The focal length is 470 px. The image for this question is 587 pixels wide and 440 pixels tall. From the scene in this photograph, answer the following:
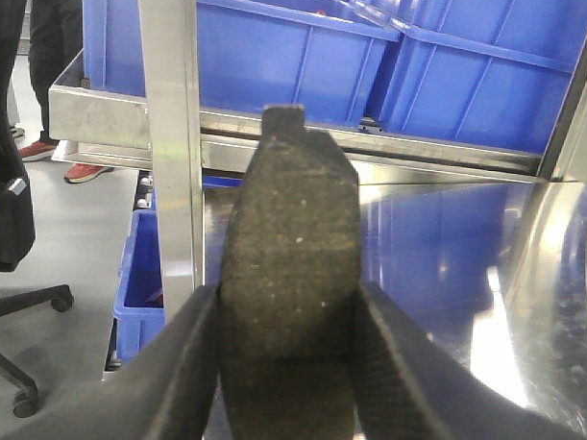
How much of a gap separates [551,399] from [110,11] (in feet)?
2.224

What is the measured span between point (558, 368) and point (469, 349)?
7.7 centimetres

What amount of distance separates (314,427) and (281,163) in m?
0.064

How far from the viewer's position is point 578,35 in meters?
0.754

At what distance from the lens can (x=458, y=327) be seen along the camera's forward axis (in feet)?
1.543

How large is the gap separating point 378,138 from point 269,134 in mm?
649

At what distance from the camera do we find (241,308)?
10.9 cm

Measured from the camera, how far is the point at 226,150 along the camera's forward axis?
647 mm

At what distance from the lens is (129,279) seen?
0.949 m

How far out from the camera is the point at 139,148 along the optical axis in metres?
0.659

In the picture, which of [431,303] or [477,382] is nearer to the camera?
[477,382]

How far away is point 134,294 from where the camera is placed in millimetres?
962

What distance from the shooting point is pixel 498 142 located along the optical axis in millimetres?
842

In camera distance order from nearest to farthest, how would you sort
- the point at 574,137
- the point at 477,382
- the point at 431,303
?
1. the point at 477,382
2. the point at 431,303
3. the point at 574,137

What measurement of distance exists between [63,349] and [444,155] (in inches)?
48.36

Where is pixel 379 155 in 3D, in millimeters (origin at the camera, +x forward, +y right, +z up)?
(752, 136, 103)

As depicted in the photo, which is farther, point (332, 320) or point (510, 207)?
point (510, 207)

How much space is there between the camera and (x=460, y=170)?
76.1 centimetres

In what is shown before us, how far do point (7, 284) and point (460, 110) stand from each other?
5.132ft

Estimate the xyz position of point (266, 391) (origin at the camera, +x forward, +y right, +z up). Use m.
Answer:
(0.115, -0.006, -0.040)

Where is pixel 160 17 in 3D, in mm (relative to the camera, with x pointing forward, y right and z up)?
(530, -151, 230)

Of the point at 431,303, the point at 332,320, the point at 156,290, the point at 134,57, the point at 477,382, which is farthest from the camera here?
the point at 156,290

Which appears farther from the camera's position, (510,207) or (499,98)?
(499,98)
